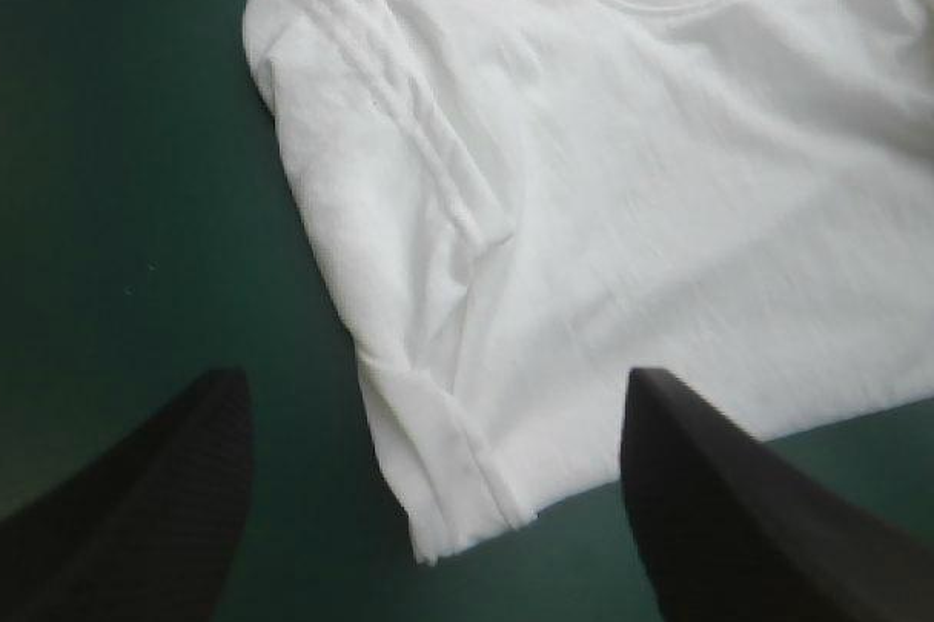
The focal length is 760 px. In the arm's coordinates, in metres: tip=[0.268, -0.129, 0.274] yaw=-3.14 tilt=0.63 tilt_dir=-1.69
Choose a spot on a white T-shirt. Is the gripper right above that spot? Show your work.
White T-shirt: at (601, 132)
Where the gripper would land: (405, 423)
Gap right in the image ≈ 0.093 m
Gap up in the image ≈ 0.128 m
Image right, in the arm's axes = (cos(yaw), sin(yaw)) = (cos(-3.14), sin(-3.14)) = (-1.000, -0.002)
Image up, in the arm's axes = (-sin(yaw), cos(yaw)) = (0.002, -1.000)
Move = gap right · image right + gap up · image up = 0.093 · (-1.000, -0.002) + 0.128 · (0.002, -1.000) = (-0.093, -0.128) m
Goal = tip + move = (0.268, -0.129) + (-0.093, -0.128) = (0.175, -0.257) m
Length of the move = √((-0.093)² + (-0.128)²) = 0.158 m
Lined up (within 0.02 m)? 0.158 ≥ 0.02, so no
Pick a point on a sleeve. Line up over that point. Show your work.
Sleeve: at (403, 217)
Where the gripper would land: (405, 423)
Gap right in the image ≈ 0.001 m
Gap up in the image ≈ 0.088 m
Image right, in the arm's axes = (cos(yaw), sin(yaw)) = (cos(-3.14), sin(-3.14)) = (-1.000, -0.002)
Image up, in the arm's axes = (-sin(yaw), cos(yaw)) = (0.002, -1.000)
Move = gap right · image right + gap up · image up = 0.001 · (-1.000, -0.002) + 0.088 · (0.002, -1.000) = (-0.001, -0.088) m
Goal = tip + move = (0.268, -0.129) + (-0.001, -0.088) = (0.267, -0.217) m
Length of the move = √((-0.001)² + (-0.088)²) = 0.088 m
Lined up already (within 0.02 m)? 0.088 ≥ 0.02, so no
